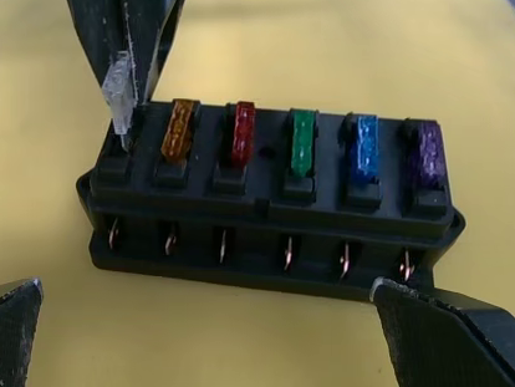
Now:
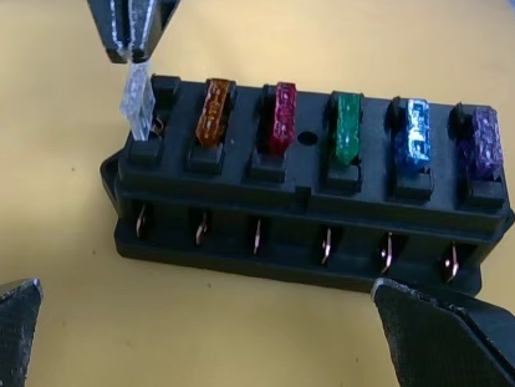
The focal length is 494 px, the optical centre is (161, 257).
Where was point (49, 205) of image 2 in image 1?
[32, 220]
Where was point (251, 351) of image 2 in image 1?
[231, 357]
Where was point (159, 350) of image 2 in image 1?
[141, 358]
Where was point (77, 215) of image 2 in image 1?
[60, 229]
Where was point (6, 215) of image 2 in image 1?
out of view
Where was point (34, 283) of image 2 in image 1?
on the gripper
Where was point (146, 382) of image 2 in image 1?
out of view
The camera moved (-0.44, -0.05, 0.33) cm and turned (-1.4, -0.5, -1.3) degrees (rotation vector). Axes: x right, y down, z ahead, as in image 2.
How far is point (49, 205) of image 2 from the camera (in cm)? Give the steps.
In image 1: (32, 220)
Lens distortion: small
Without the rotation = (32, 220) rotated by (1.4, 0.5, 1.3) degrees = (37, 205)
Parallax in x = 37 − 49 = -12 px
Pixels from centre = 37 − 161 = -124 px
Depth = (focal length × move right − pixels from centre × move ahead) / parallax = (494 × (-0.44) − (-124) × 0.33) / (-12) = (-217.36 − (-40.92)) / (-12) = -176.44 / (-12) = 14.7 cm
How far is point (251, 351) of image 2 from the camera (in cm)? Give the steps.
In image 1: (231, 357)
Lens distortion: small
Without the rotation = (231, 357) rotated by (1.4, 0.5, 1.3) degrees = (233, 346)
Parallax in x = 233 − 251 = -18 px
Pixels from centre = 233 − 161 = 72 px
Depth = (focal length × move right − pixels from centre × move ahead) / parallax = (494 × (-0.44) − 72 × 0.33) / (-18) = (-217.36 − 23.76) / (-18) = -241.12 / (-18) = 13.4 cm
